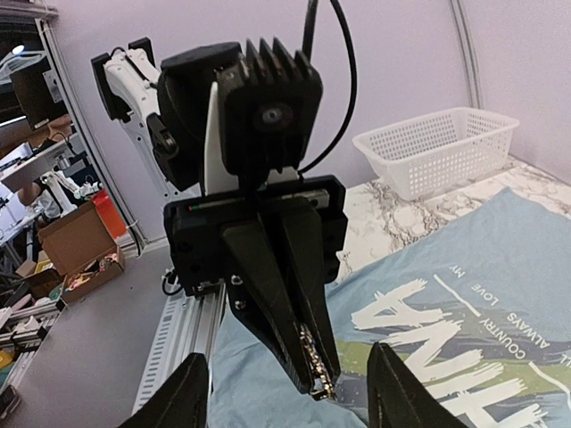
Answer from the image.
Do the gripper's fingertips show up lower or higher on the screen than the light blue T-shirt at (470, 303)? Lower
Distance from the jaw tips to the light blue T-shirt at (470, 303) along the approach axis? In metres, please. 0.181 metres
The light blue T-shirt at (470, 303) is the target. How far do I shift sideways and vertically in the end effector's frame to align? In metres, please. Right: 0.243 metres and down: 0.161 metres
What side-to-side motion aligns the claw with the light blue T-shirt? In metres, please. Right: 0.243 metres
